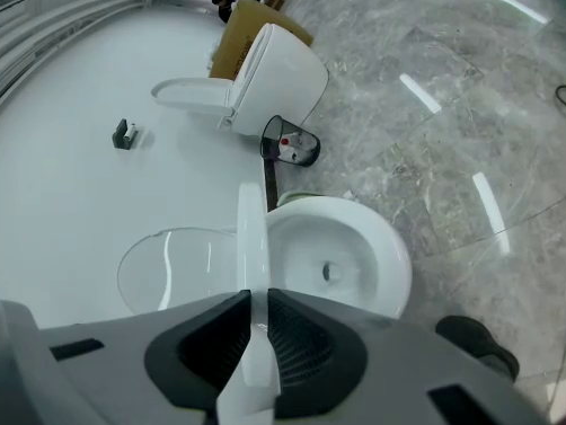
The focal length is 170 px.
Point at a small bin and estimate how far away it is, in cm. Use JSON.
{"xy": [285, 142], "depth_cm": 80.1}
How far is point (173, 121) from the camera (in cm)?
112.6
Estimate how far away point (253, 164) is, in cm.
128.8
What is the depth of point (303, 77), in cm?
80.9
